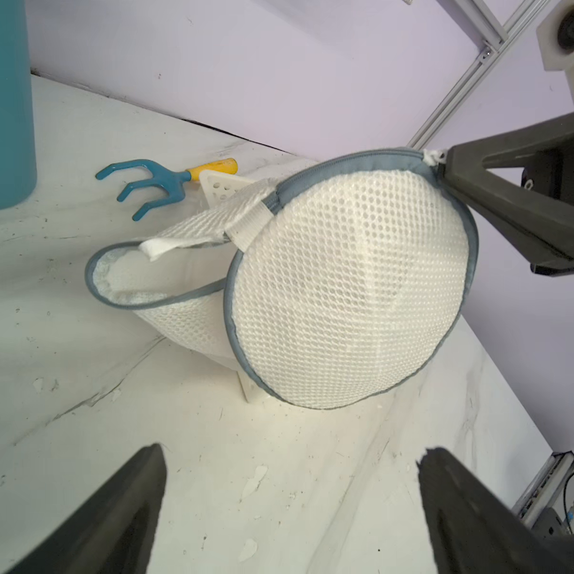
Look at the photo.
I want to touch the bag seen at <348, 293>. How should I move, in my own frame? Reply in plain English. Your fingertips get to the bag seen at <348, 293> if you move the hand 2.7 cm right, 0.5 cm up and 9.0 cm forward.
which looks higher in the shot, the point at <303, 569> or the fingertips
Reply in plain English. In the shot, the fingertips appear higher than the point at <303, 569>.
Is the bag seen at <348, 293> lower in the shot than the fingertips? No.
